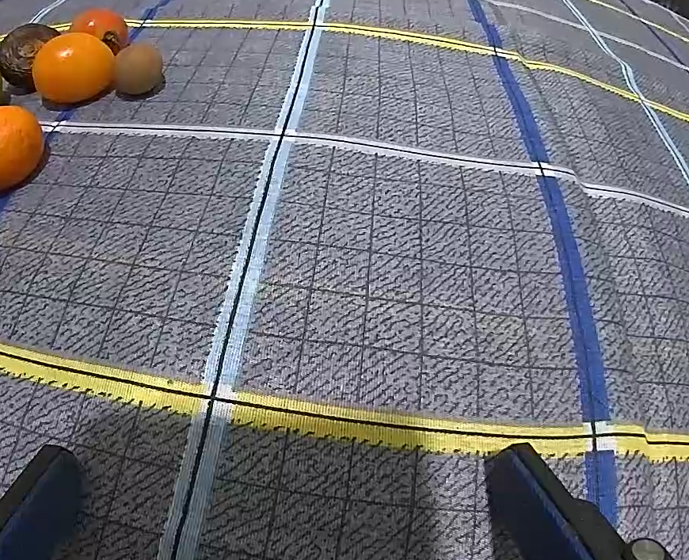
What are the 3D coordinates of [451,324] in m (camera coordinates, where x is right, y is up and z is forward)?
(0.031, -0.013, 0.139)

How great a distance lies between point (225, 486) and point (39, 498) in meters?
0.044

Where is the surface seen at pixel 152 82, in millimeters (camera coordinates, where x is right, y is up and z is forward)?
(-83, 89, 192)

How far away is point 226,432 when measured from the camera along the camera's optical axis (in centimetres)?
11.4

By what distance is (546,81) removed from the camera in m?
0.239

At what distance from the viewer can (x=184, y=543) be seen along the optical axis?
96 millimetres

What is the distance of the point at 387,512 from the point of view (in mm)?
105

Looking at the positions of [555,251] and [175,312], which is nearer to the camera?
[175,312]

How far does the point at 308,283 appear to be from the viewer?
143 millimetres

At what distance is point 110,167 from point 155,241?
0.047 meters

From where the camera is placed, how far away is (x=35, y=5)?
287 millimetres

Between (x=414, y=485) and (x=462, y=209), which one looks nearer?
(x=414, y=485)

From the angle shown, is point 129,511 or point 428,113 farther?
point 428,113

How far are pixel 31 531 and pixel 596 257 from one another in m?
0.185

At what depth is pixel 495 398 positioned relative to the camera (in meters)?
0.126

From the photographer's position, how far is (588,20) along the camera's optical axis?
1.097ft

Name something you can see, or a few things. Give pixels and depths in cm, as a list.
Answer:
- grey-blue checked cloth (368, 213): 16.4 cm

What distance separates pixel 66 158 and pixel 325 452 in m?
0.153
